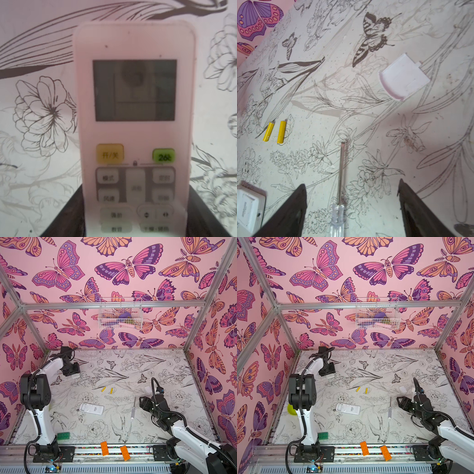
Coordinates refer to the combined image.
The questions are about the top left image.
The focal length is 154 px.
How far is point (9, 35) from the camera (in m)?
0.12
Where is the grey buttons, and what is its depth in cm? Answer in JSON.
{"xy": [109, 178], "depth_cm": 6.8}
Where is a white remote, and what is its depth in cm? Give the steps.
Pixel: (135, 122)
Edges: (78, 133), (191, 133)
Size in pixels = 191 - 78 = 113 px
Actual size ≈ 4.9 cm
Depth = focal length × actual size / size in pixels = 154 × 4.9 / 113 = 6.7 cm
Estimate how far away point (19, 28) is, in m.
0.12
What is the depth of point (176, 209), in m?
0.07
